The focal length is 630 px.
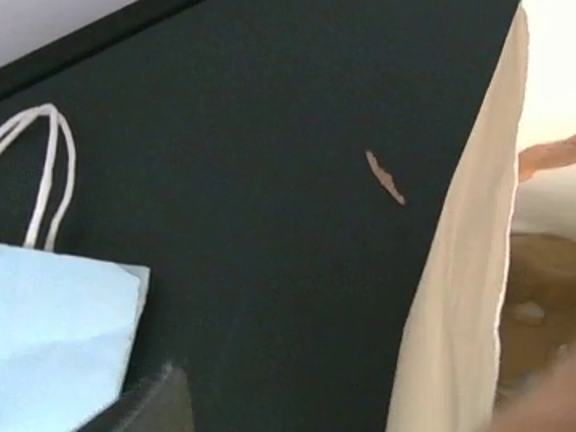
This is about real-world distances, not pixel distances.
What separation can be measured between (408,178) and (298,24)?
133mm

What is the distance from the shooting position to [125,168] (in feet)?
1.307

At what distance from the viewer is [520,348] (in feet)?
1.112

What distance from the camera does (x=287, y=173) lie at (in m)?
0.387

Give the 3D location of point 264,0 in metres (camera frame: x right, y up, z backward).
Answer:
(-0.016, 0.149, -0.431)

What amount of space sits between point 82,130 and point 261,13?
0.141 meters

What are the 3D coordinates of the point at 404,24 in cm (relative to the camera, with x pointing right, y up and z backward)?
(7.8, 12.9, -41.5)

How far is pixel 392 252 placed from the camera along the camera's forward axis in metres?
0.364

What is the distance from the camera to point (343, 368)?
346mm

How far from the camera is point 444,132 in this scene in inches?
15.19

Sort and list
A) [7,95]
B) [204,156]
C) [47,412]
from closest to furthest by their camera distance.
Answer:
[47,412], [204,156], [7,95]

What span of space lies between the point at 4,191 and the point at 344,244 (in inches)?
8.36

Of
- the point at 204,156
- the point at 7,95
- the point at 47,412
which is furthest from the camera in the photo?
the point at 7,95

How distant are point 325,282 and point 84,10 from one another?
10.06 inches

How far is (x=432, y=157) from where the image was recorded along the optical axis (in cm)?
38.1

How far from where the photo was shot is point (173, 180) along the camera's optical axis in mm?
393

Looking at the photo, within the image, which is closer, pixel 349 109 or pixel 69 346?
pixel 69 346

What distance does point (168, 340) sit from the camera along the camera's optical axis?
0.360 metres

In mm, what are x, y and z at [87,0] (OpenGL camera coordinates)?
(-137, 147, -437)

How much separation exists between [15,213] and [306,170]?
0.585 feet

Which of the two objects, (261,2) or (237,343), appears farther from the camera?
(261,2)

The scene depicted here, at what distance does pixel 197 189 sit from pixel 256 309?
83 millimetres

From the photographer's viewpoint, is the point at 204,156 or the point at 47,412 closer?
the point at 47,412
